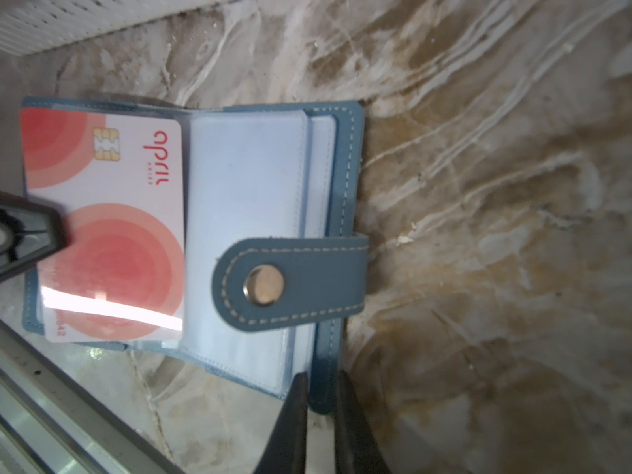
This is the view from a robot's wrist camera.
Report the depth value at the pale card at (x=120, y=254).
112 mm.
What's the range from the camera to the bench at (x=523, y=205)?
75 mm.
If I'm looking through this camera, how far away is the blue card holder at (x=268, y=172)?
94 mm.
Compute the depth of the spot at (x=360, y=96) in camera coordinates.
92 mm.
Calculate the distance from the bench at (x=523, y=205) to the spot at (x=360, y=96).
60 mm.
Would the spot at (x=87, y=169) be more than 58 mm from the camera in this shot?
Yep.
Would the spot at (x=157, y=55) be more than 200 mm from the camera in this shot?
Nope.
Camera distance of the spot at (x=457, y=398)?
83 mm.
